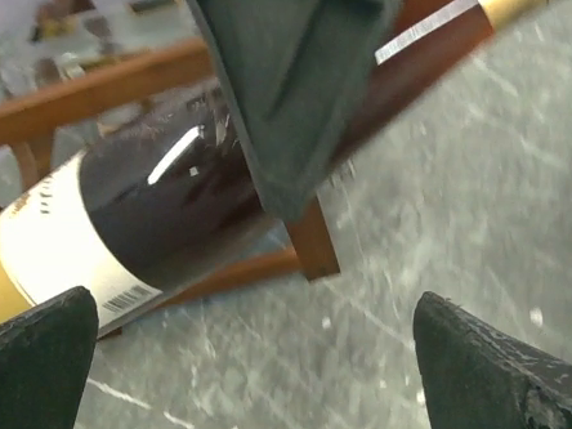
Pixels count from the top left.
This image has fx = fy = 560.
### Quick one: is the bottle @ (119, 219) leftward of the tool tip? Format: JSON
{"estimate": true}

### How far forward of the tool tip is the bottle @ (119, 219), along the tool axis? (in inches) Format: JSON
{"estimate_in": 2.5}

